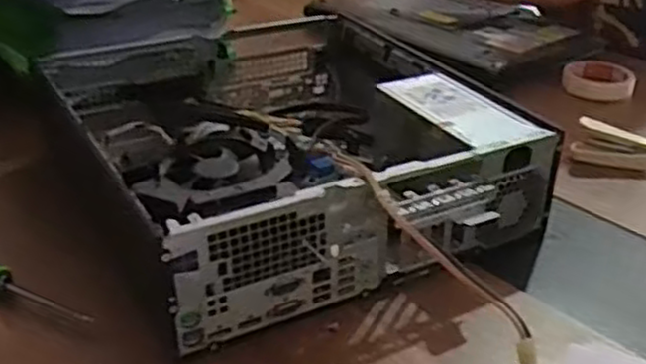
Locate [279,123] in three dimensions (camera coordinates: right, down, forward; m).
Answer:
(-0.043, -0.059, 0.766)

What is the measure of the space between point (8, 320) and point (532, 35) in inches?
29.28

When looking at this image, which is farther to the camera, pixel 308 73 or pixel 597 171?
pixel 308 73

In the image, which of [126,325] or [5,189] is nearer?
[126,325]

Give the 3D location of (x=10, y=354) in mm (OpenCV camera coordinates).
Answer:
(-209, 116, 511)

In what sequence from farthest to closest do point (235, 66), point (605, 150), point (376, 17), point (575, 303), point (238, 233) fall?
point (376, 17)
point (235, 66)
point (605, 150)
point (575, 303)
point (238, 233)

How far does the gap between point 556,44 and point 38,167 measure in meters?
0.642

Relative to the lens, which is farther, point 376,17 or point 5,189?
point 376,17

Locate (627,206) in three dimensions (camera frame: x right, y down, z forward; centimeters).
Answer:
(30.1, 2.4, 70.4)

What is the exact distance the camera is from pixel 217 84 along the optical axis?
0.834m

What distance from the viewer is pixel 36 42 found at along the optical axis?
87.0cm

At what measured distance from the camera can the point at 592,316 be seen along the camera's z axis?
0.661 metres

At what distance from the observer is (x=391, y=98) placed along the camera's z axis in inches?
25.99

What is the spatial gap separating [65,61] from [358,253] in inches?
14.91

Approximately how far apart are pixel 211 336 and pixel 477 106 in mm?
300

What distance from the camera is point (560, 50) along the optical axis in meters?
0.955

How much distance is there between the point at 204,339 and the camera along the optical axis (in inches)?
19.63

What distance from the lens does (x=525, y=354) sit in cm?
48.7

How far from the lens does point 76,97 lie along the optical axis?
762 millimetres

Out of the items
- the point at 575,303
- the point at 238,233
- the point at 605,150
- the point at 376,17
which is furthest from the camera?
the point at 376,17

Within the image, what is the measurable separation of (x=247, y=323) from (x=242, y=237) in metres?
0.070

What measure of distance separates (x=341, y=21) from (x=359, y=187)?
38.1 cm

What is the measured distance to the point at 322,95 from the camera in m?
0.893
